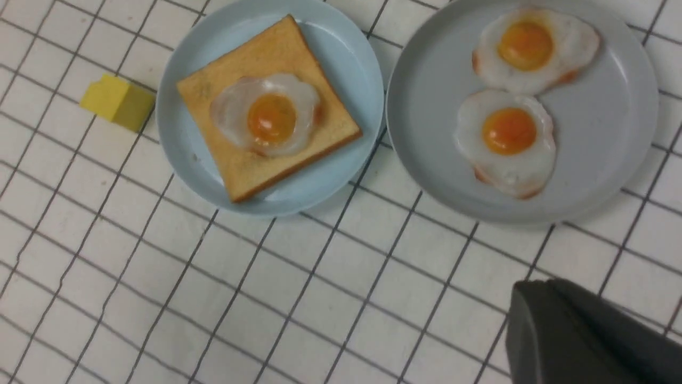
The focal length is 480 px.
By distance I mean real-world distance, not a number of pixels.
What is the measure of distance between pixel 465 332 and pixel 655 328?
0.129 meters

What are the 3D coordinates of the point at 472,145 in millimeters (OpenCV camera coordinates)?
(92, -42, 366)

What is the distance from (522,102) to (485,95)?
28 mm

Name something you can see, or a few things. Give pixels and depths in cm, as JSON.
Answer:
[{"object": "plate", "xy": [186, 149], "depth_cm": 40.8}, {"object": "toast", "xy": [251, 170], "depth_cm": 37.9}, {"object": "egg", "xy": [266, 114], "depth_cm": 37.2}]

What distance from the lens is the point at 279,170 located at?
1.232 ft

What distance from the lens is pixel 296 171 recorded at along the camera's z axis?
1.273 ft

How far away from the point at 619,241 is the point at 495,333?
11.0 centimetres

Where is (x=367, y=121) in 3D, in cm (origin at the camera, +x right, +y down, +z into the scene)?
(1.3, -6.3, 38.3)

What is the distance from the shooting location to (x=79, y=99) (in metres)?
0.440

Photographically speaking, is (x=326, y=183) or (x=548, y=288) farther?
(x=326, y=183)

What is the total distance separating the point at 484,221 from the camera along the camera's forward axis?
344 mm

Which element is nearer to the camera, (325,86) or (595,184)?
(595,184)

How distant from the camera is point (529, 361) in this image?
85 mm

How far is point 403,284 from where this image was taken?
369mm

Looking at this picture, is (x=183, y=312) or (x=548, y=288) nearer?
(x=548, y=288)

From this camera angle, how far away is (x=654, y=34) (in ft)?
1.184

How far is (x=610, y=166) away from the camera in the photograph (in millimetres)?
348

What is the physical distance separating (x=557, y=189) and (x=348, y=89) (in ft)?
0.584
